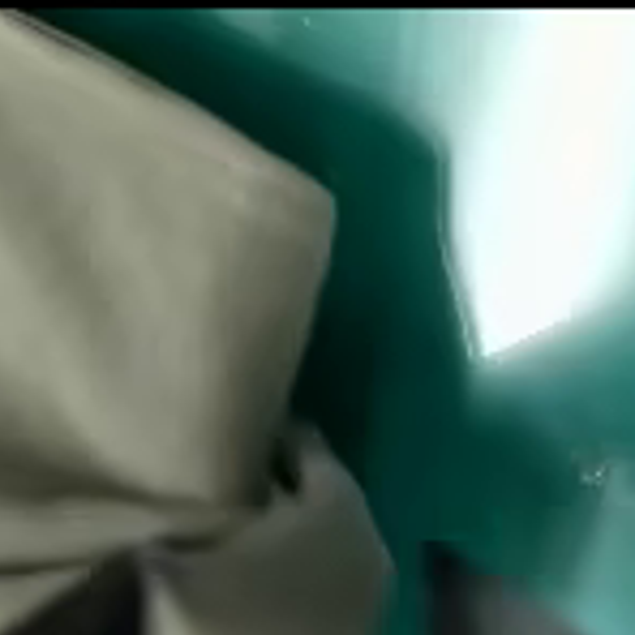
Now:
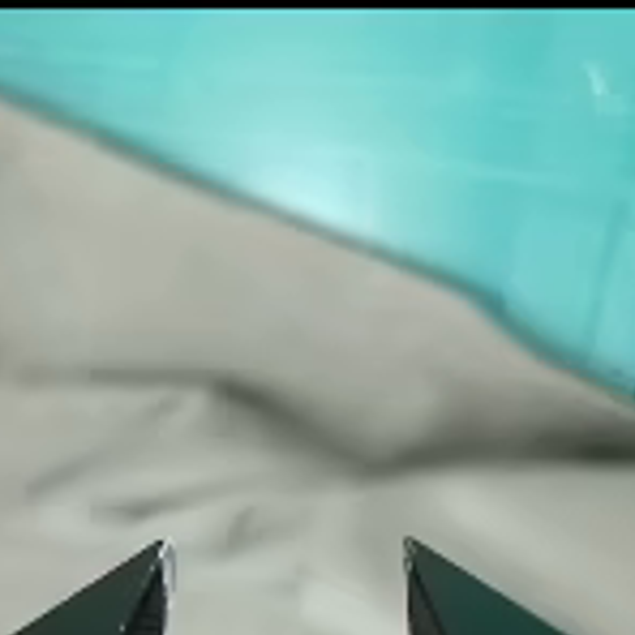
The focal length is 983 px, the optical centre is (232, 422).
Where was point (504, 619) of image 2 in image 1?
on the gripper
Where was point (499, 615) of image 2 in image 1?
on the gripper
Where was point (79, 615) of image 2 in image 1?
on the gripper
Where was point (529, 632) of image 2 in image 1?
on the gripper
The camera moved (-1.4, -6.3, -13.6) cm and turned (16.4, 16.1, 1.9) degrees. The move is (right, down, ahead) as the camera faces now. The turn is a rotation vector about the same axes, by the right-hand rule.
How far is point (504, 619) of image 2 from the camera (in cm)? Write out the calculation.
Match in image 1: it moves with the camera, so can't triangulate
Depth by eye ≈ 13.0 cm
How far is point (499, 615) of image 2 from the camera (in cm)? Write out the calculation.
Match in image 1: it moves with the camera, so can't triangulate
Depth by eye ≈ 13.1 cm
